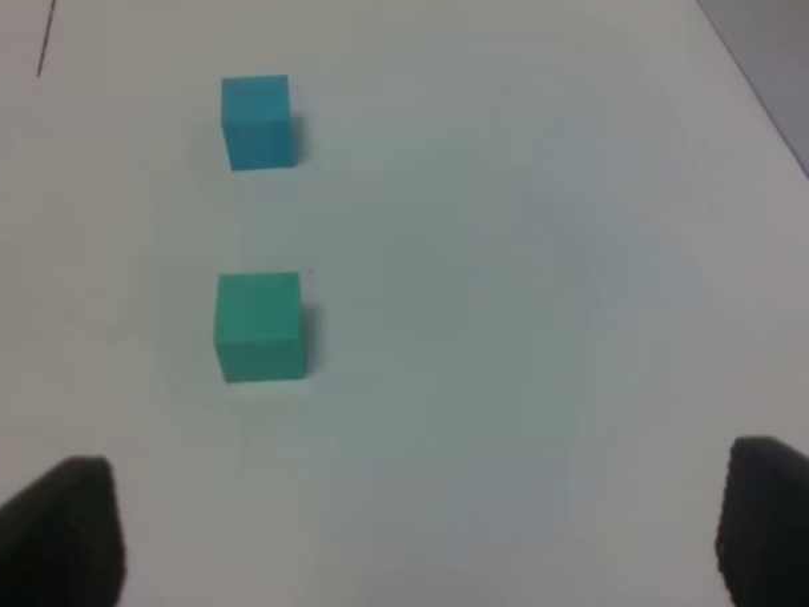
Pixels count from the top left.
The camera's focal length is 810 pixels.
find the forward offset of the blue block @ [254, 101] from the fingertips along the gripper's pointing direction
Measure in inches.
15.4
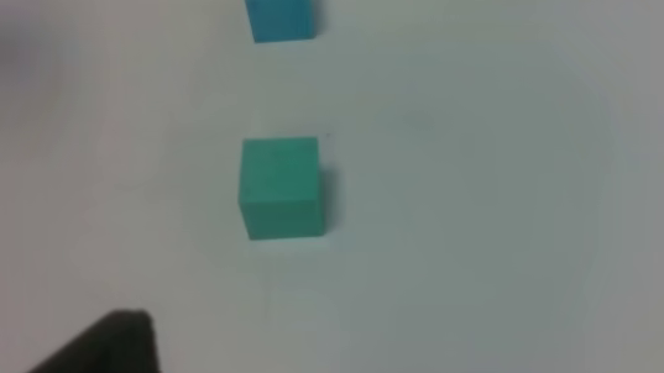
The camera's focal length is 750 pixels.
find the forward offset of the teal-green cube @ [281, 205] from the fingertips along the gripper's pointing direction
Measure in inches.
9.7
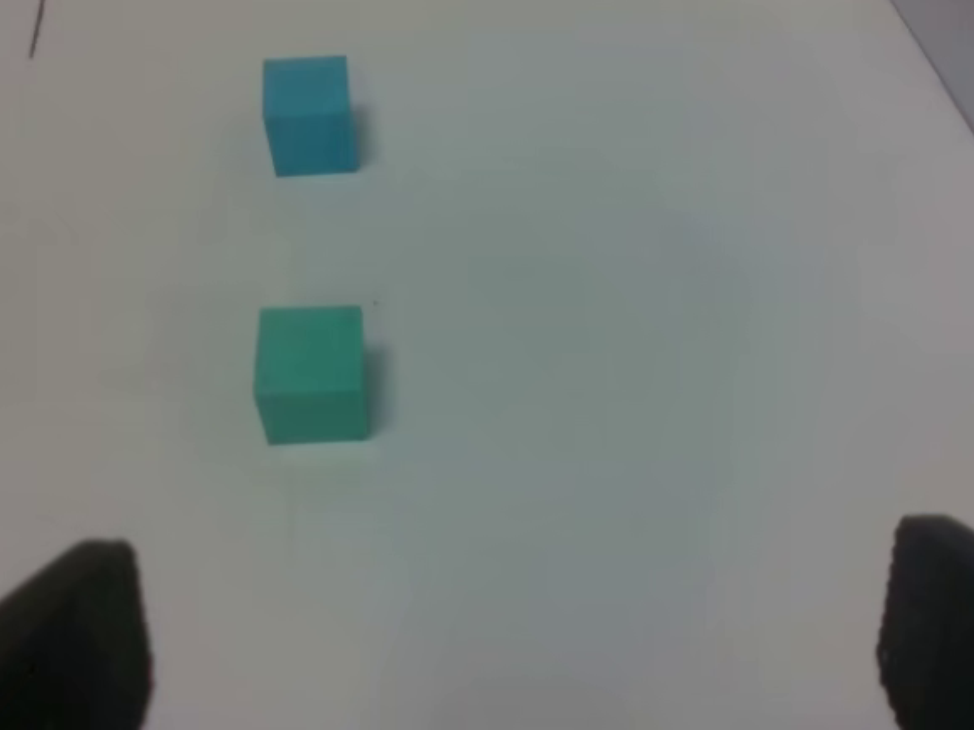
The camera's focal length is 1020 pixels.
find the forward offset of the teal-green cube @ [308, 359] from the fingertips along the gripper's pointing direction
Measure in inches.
10.1
